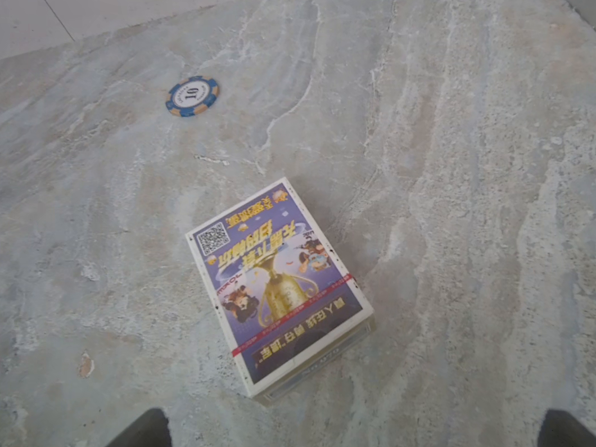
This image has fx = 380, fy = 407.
Lining my fingers up with the card box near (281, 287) takes a sideways move of 3 cm to the left.
Before approaching the poker chip, the arm must first move 13 cm to the left and 3 cm up.
In camera coordinates, the poker chip has a depth of 29 cm.
